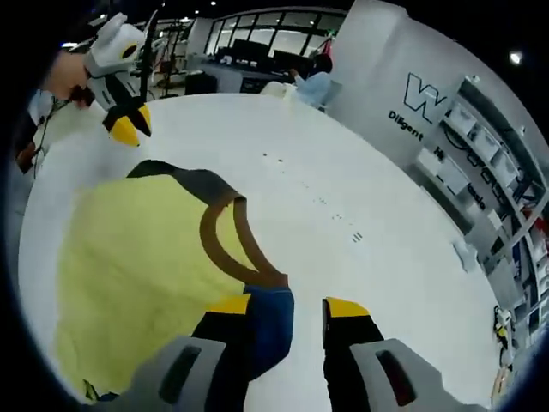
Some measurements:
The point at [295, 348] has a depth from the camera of 5.7 in.
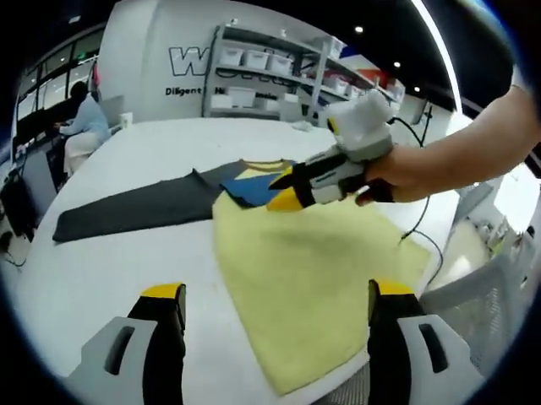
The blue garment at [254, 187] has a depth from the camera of 13.4 in.
